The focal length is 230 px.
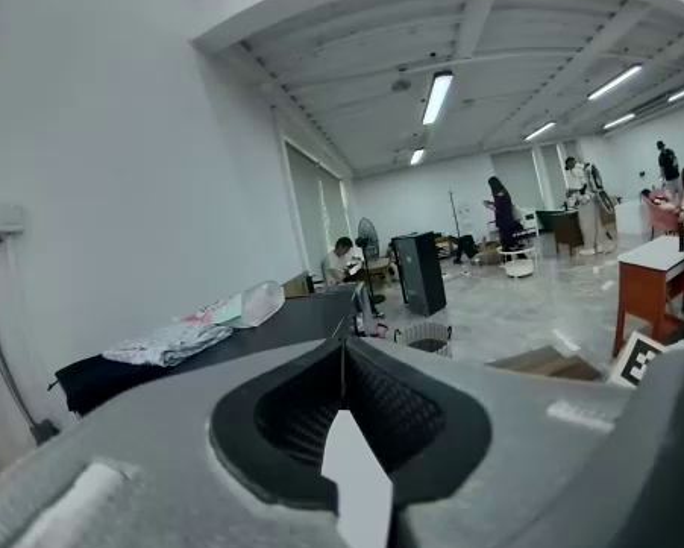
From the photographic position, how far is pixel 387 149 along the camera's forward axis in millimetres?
4148

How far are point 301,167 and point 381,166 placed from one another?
2.215 meters

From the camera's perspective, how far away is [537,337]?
5.683 ft

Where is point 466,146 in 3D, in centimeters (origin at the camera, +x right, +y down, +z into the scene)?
(264.8, -257.2, 391.7)

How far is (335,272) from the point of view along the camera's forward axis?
11.139 feet

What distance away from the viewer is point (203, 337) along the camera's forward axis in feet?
1.498

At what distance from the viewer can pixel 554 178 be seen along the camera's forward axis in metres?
3.542

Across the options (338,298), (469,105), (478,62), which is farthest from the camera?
(469,105)

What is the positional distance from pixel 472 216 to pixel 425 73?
3220 millimetres

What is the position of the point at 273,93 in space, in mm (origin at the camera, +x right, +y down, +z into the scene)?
(-671, -1678, 1685)

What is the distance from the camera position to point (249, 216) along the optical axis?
4.763ft

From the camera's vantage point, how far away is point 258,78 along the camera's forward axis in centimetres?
142.3

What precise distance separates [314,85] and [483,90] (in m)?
2.477

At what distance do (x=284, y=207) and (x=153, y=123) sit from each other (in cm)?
132.4

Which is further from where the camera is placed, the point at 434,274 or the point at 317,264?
the point at 317,264

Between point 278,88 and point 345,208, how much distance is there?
3.333 meters

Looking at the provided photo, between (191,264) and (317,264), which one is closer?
(191,264)

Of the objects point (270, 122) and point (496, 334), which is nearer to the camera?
point (270, 122)

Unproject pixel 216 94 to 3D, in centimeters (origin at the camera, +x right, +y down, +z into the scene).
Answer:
(-84.7, -112.5, 108.7)

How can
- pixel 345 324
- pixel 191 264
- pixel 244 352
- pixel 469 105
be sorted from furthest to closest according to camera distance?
pixel 469 105, pixel 191 264, pixel 345 324, pixel 244 352

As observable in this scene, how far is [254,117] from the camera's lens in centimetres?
154.7

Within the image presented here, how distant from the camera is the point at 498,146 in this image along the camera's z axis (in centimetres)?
373.8

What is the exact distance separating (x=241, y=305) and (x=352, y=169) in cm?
473.2
